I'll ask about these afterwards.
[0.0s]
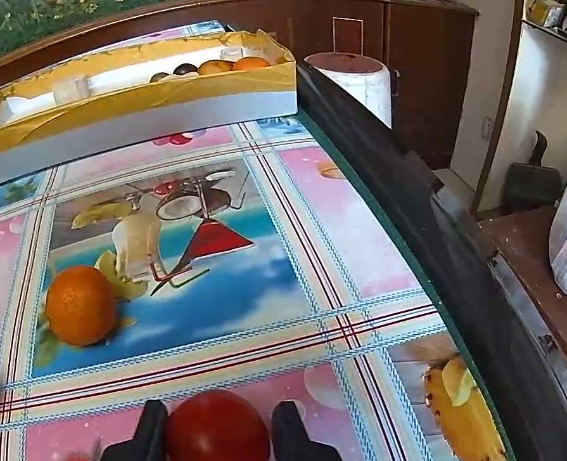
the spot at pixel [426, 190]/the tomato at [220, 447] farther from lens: the spot at pixel [426, 190]
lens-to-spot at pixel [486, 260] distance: 17 cm
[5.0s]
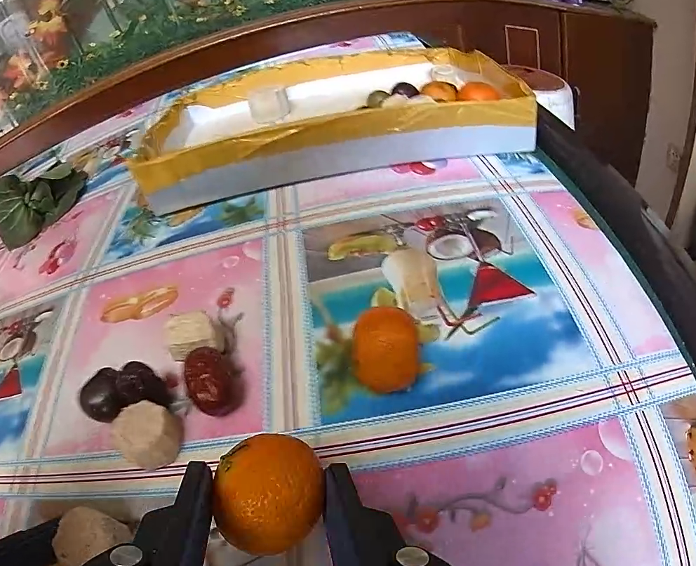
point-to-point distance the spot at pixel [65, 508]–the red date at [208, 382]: 9 cm
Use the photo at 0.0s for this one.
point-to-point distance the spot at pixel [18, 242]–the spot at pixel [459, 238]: 24 cm
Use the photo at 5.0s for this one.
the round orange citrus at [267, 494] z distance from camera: 10 cm
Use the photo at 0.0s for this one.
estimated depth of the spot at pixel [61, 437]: 11 cm
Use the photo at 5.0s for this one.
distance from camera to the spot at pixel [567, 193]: 25 cm
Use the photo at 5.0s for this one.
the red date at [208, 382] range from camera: 16 cm
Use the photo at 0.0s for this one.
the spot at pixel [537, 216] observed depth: 84 cm
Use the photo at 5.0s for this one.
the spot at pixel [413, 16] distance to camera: 107 cm
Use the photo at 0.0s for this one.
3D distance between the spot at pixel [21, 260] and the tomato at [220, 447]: 17 cm
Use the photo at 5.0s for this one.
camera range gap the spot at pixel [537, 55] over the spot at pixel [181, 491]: 99 cm
